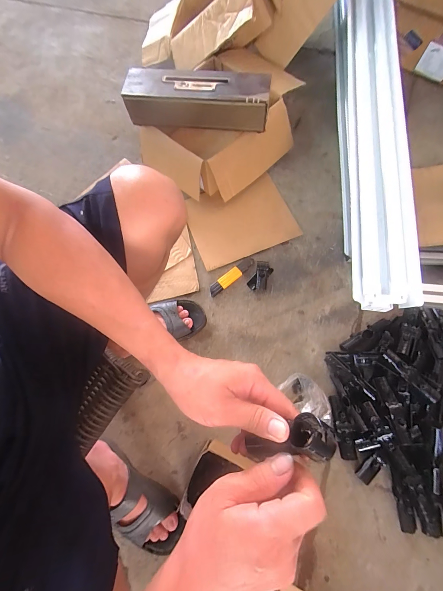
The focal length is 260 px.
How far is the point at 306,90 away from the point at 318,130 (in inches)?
12.23

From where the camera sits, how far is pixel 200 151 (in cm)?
87.7

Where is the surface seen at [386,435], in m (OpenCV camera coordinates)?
(0.351, 0.299, 0.557)

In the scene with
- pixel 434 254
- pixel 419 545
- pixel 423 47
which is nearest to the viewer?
pixel 419 545

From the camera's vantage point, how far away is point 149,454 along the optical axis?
2.016 feet

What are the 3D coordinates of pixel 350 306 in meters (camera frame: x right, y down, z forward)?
(0.350, 0.031, 0.709)

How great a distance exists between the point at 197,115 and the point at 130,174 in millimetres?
491

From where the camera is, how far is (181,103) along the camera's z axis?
693mm

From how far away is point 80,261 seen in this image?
0.28m

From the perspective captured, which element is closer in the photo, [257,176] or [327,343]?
[327,343]

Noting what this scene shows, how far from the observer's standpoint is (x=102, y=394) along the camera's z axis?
1.532 feet

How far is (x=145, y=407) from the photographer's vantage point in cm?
64.6

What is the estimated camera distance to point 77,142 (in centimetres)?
97.1

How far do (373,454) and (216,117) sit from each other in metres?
0.90

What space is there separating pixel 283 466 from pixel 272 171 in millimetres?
840

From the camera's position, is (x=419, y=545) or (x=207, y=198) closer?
(x=419, y=545)

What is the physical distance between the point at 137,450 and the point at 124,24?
5.757 ft

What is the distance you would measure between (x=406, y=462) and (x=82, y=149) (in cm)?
131.6

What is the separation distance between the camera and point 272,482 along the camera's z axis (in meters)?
0.22

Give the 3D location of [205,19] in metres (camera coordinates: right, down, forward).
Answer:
(-0.052, -0.893, 0.847)

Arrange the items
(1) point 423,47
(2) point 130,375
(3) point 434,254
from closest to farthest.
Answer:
(2) point 130,375 < (3) point 434,254 < (1) point 423,47

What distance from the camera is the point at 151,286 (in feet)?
1.42
